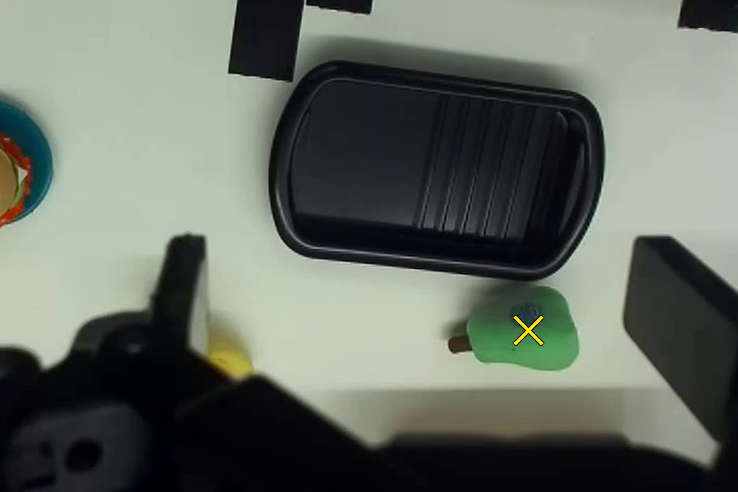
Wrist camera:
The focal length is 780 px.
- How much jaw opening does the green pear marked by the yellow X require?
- 8.4 centimetres
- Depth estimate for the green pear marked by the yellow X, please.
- 60.7 centimetres
